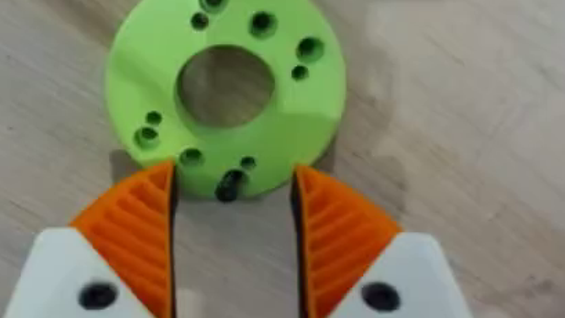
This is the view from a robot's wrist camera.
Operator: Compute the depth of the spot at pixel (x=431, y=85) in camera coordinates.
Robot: 21.2 centimeters
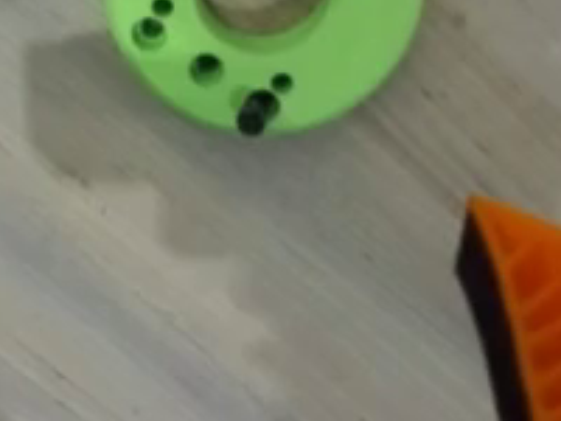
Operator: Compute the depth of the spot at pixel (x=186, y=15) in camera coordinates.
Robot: 28.3 centimeters
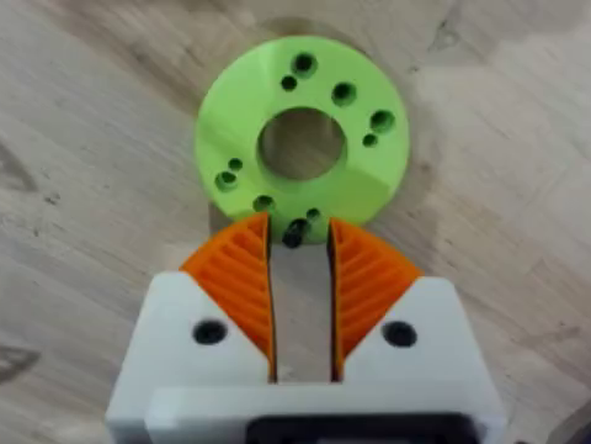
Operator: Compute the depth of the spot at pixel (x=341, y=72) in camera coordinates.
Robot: 18.3 centimeters
